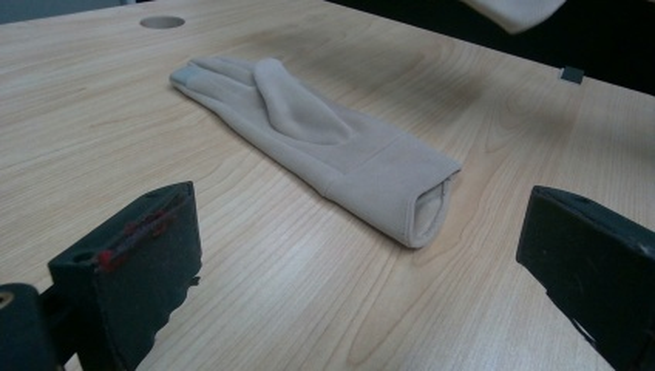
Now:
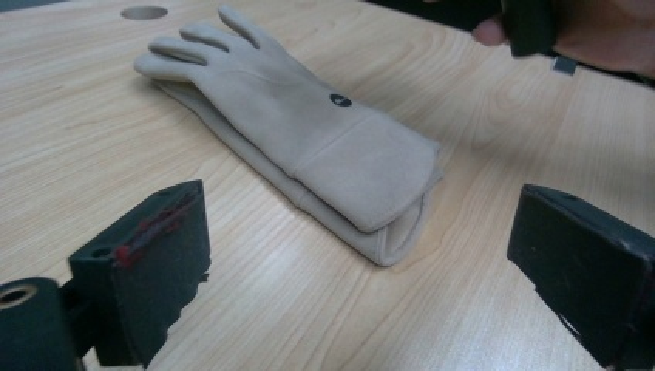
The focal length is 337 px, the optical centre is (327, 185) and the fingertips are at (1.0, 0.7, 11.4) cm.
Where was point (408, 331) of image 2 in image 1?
[433, 322]
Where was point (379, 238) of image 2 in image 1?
[407, 221]
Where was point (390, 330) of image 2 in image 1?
[414, 319]
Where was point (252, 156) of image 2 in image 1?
[276, 153]
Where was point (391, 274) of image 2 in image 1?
[413, 267]
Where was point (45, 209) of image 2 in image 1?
[72, 201]
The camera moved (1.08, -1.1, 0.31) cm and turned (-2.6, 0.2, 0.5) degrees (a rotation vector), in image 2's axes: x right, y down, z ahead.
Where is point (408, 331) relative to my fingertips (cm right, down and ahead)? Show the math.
Same point in image 1: (433, 322)
Lens distortion: small
Without the rotation = (433, 322) rotated by (2.6, -0.2, -0.5) degrees = (431, 303)
Parallax in y = 303 − 331 = -28 px
Pixels from centre = 303 − 185 = 118 px
Depth = (focal length × move down − pixels from centre × move ahead) / parallax = (337 × (-1.1) − 118 × 0.31) / (-28) = (-370.7 − 36.58) / (-28) = -407.28 / (-28) = 14.5 cm
Right of the camera = (x − centre x) × depth / focal length = (408 − 327) × 14.5 / 337 = 3.5 cm
Down from the camera = (y − centre y) × depth / focal length = (331 − 185) × 14.5 / 337 = 6.3 cm
From the fingertips = (right, down, depth) − fingertips = (3.5, 6.3, 14.5) − (1.0, 0.7, 11.4) = (2.5, 5.6, 3.1) cm
Between the fingers? no
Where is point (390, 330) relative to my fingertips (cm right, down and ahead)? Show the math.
Same point in image 1: (414, 319)
Lens distortion: small
Without the rotation = (414, 319) rotated by (2.6, -0.2, -0.5) degrees = (412, 301)
Parallax in y = 301 − 330 = -29 px
Pixels from centre = 301 − 185 = 116 px
Depth = (focal length × move down − pixels from centre × move ahead) / parallax = (337 × (-1.1) − 116 × 0.31) / (-29) = (-370.7 − 35.96) / (-29) = -406.66 / (-29) = 14.0 cm
Right of the camera = (x − centre x) × depth / focal length = (390 − 327) × 14.0 / 337 = 2.6 cm
Down from the camera = (y − centre y) × depth / focal length = (330 − 185) × 14.0 / 337 = 6.0 cm
From the fingertips = (right, down, depth) − fingertips = (2.6, 6.0, 14.0) − (1.0, 0.7, 11.4) = (1.6, 5.3, 2.6) cm
Between the fingers? no
